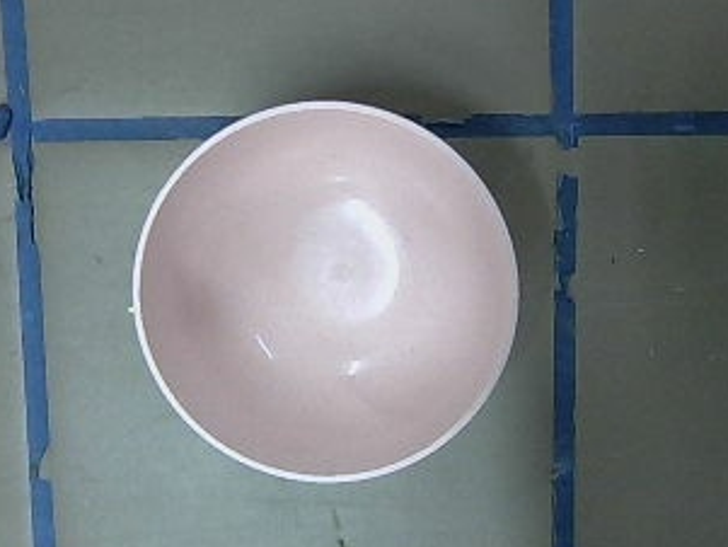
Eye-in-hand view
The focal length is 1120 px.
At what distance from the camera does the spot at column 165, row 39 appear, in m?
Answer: 0.497 metres
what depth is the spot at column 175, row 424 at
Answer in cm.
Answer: 52.2 centimetres
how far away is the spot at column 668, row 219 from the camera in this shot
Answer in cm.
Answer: 49.1 centimetres
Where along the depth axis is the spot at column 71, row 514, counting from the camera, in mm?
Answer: 532 millimetres
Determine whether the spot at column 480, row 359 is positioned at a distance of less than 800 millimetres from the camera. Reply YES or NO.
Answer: YES
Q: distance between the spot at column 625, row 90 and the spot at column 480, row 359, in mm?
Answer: 136 millimetres
